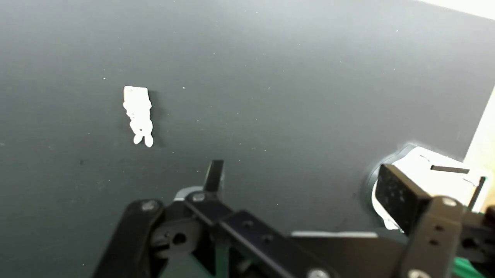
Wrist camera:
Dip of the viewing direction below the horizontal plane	70 deg
